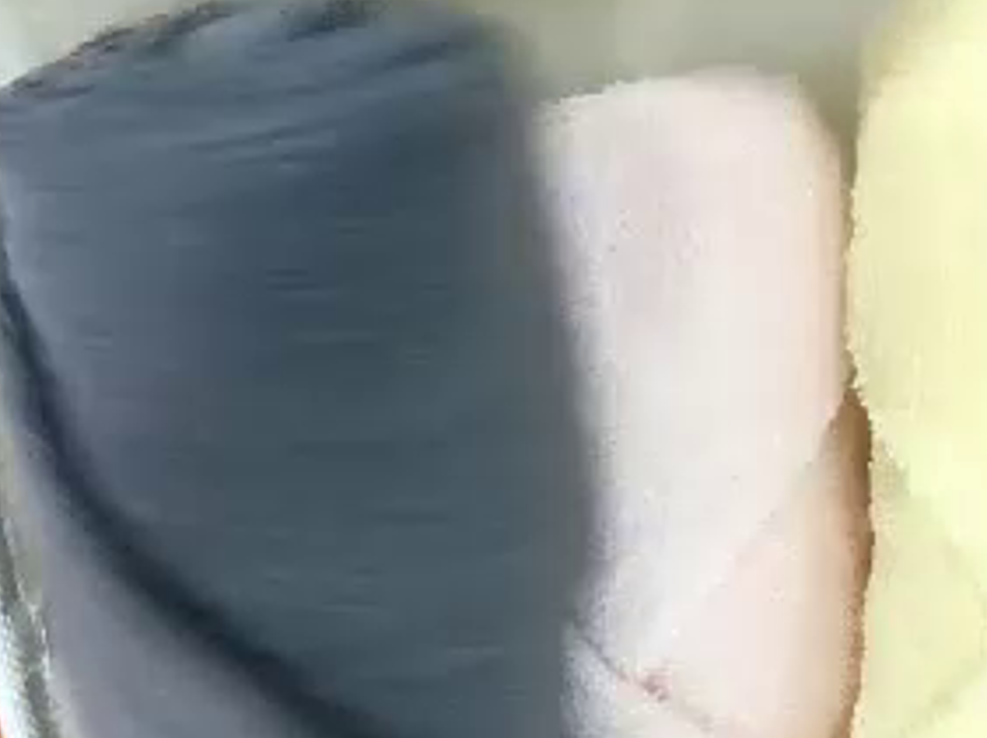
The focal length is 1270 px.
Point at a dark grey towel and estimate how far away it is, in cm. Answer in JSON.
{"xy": [288, 358], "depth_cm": 18.7}
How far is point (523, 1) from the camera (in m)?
0.244
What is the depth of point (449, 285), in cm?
18.4
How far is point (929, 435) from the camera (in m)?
0.167
